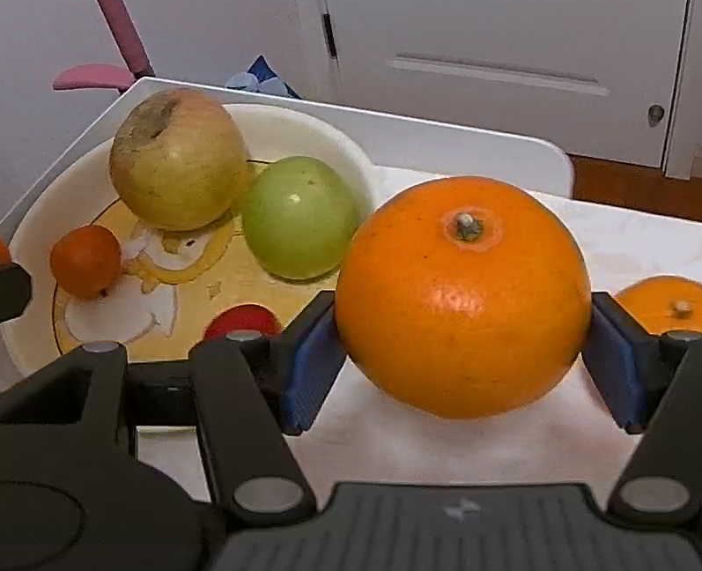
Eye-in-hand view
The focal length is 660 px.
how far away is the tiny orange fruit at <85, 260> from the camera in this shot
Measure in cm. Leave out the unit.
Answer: 31.2
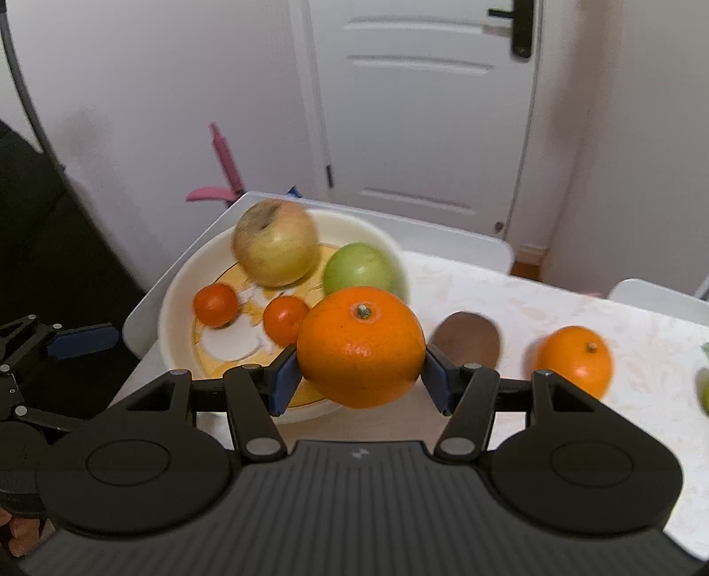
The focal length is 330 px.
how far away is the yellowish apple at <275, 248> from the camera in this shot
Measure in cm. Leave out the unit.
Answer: 24.1
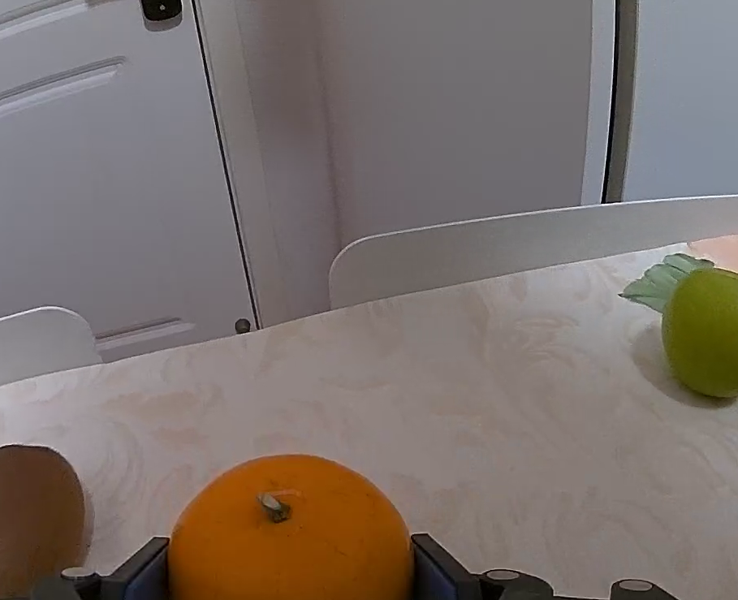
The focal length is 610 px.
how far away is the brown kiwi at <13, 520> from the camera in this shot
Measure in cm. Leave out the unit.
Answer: 14.7
